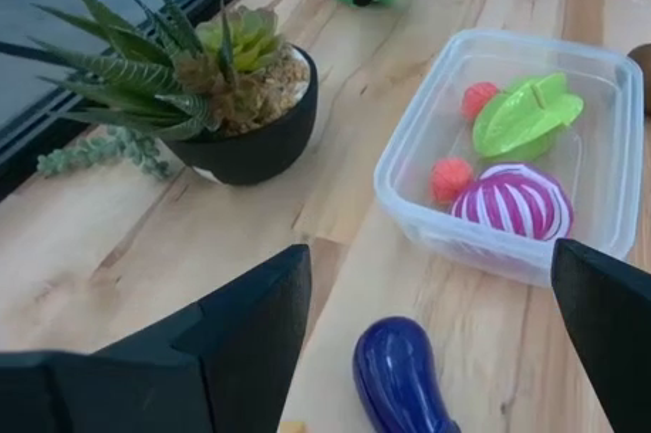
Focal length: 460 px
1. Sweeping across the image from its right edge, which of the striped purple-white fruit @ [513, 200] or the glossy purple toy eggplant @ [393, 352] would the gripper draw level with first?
The striped purple-white fruit
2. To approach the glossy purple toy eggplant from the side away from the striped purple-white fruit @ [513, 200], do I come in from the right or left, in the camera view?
Left
